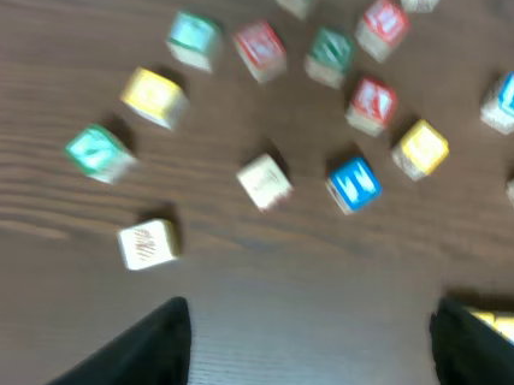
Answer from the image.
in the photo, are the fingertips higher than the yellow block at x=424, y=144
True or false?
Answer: False
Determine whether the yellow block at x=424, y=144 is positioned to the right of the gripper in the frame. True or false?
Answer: True
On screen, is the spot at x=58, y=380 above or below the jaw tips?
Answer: Below
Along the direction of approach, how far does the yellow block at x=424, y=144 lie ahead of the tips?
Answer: 22.6 cm
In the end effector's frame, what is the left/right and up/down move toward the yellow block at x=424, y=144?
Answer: 9.4 cm right, 4.0 cm down
